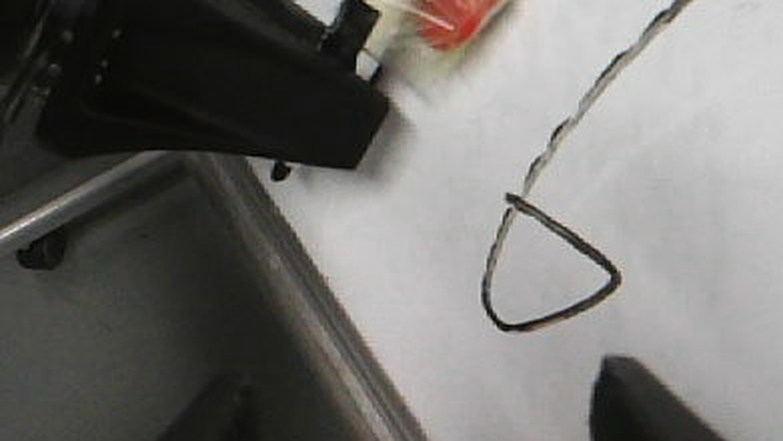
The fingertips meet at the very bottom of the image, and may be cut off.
How far must the fingertips go to be at the short thin dark stroke? (Unit: millimeters) Digits only.
124
